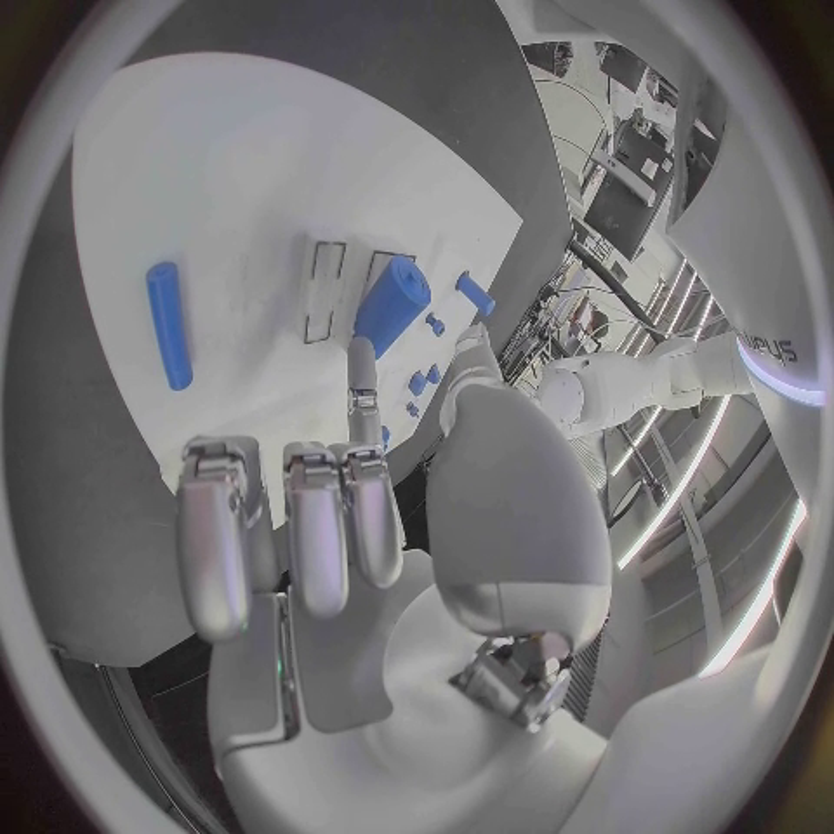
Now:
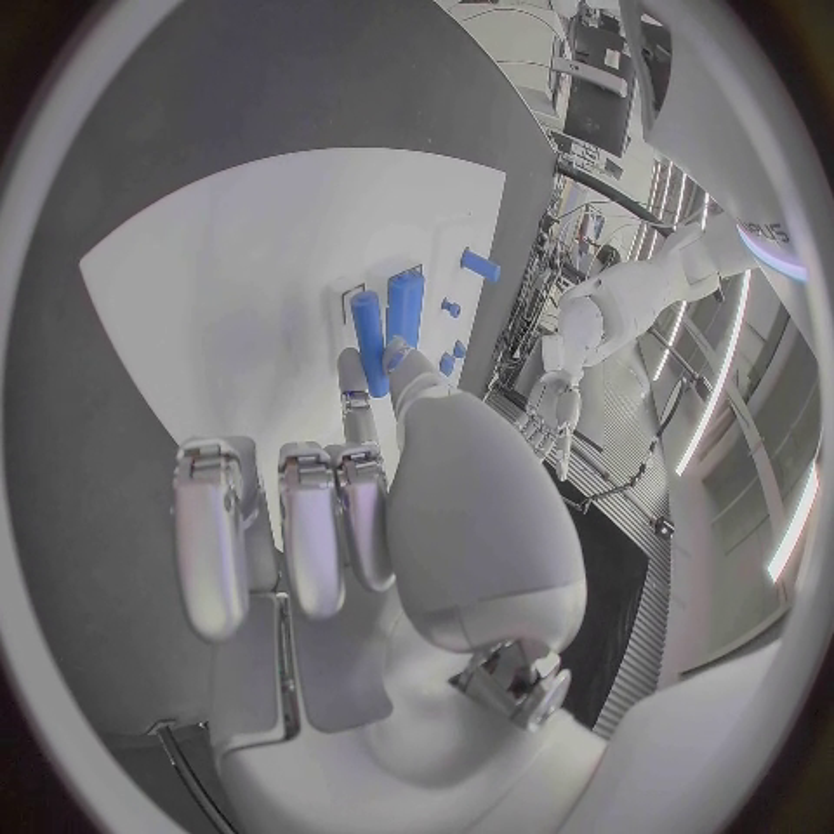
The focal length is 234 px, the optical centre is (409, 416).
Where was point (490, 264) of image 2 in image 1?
[487, 297]
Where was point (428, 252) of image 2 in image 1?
[426, 254]
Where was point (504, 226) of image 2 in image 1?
[507, 273]
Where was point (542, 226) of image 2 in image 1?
[542, 294]
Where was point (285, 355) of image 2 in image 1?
[242, 285]
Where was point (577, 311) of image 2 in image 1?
[560, 382]
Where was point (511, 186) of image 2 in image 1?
[524, 236]
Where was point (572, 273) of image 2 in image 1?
[558, 351]
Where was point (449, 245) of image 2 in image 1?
[448, 260]
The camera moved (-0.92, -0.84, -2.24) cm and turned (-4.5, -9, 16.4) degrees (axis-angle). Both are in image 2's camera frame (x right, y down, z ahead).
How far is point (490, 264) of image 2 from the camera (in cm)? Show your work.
In image 1: (487, 297)
Lens distortion: too large to triangulate
Depth ≈ 22.0 cm
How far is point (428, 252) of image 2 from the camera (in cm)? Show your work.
In image 1: (426, 254)
Lens distortion: too large to triangulate
Depth ≈ 19.0 cm
